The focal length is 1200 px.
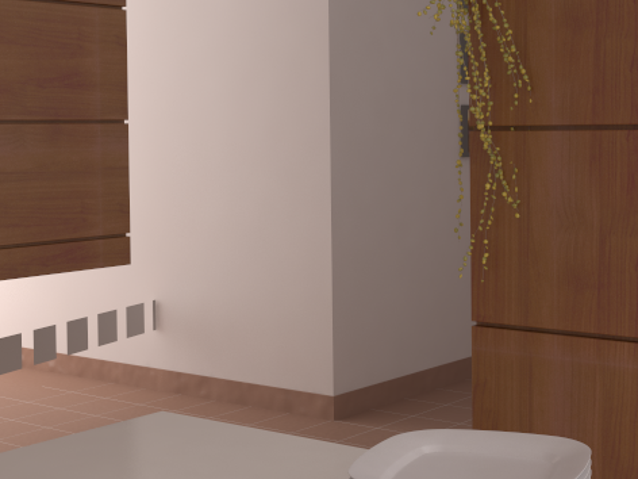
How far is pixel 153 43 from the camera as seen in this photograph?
18.4 feet

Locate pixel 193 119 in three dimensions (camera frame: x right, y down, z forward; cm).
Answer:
(-56, -54, 546)

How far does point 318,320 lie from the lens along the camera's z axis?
16.6 ft

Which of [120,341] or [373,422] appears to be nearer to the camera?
[373,422]

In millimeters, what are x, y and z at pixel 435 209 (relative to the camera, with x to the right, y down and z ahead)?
(539, -140, 5515)

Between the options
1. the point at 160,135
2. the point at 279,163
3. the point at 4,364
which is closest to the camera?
the point at 4,364

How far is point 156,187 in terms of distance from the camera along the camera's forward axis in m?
5.65

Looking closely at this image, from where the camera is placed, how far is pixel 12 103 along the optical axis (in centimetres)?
337

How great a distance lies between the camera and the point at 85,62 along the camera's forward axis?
3.55m

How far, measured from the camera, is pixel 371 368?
5.21m

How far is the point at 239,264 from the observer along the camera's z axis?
5332 millimetres

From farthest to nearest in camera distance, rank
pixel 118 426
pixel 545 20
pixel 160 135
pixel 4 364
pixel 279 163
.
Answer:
pixel 160 135 > pixel 279 163 > pixel 4 364 > pixel 545 20 > pixel 118 426

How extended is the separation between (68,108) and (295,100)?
1.66 meters

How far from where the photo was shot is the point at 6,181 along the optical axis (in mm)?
3374

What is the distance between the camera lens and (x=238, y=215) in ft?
17.4

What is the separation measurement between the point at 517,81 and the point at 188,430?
1.05 meters

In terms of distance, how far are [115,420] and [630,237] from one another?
3375 mm

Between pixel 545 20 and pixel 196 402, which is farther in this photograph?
pixel 196 402

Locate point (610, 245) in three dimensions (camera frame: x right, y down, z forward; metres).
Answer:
(0.55, 0.01, 2.23)

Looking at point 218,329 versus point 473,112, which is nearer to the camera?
point 473,112

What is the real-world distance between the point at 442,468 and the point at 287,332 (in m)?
3.96

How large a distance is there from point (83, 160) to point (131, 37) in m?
2.25

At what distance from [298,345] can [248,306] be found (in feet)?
1.06
